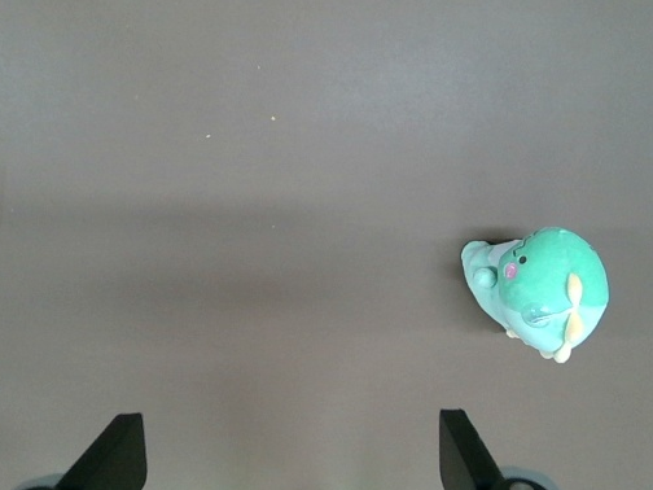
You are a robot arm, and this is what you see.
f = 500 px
Along the viewing direction, how far away is the spot at column 649, row 222, in millimeters? A rough figure will do.
Answer:
633
How far does the camera sit from the spot at column 35, row 287, in millimeters? A rough figure will do.
Answer:
661
How far from the camera would you say the spot at column 432, row 323 is, in millimeters? A rough figure will do.
Answer:
666
What is the direct line distance between the spot at column 35, row 287 and the spot at column 407, row 414, in millimeters? A rough figure will do.
Answer:
530
The spot at column 157, row 455 and the spot at column 454, row 157: which is further from the camera?
Answer:
spot at column 157, row 455
Tell me the distance between the camera and the spot at column 11, row 307. (in millimeters) A rough figure will do.
Answer:
668
Estimate how far from the lens the spot at column 407, row 414 is. (in millimeters) A rough figure will do.
Answer:
695
